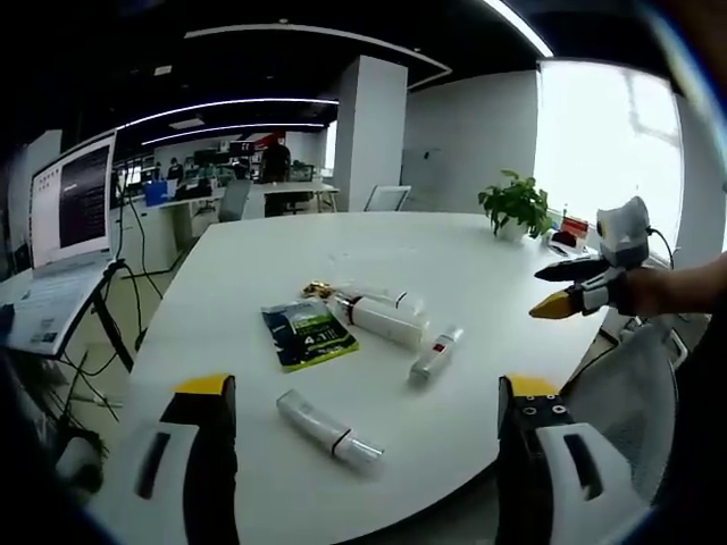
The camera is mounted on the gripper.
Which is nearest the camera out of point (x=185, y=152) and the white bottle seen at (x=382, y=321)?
the white bottle seen at (x=382, y=321)
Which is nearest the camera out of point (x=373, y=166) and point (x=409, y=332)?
point (x=409, y=332)
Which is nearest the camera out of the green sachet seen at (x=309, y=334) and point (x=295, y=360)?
point (x=295, y=360)
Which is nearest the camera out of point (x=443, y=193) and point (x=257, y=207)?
point (x=257, y=207)
